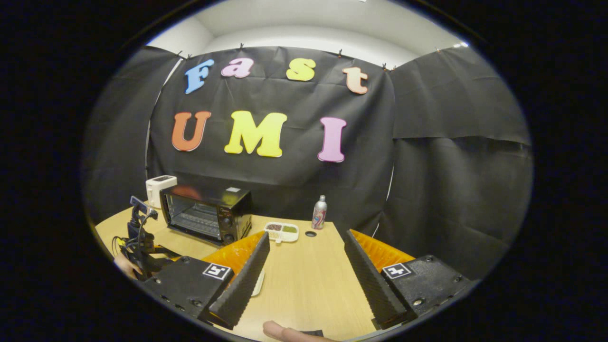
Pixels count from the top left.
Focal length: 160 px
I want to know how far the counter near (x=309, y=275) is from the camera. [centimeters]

38.6 cm

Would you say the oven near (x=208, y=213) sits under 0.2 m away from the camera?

no

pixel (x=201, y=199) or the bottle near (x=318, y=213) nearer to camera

pixel (x=201, y=199)

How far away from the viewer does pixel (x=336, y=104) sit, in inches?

34.2 in

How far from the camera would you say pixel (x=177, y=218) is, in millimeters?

454 mm

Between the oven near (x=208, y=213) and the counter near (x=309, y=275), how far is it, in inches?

21.2 in

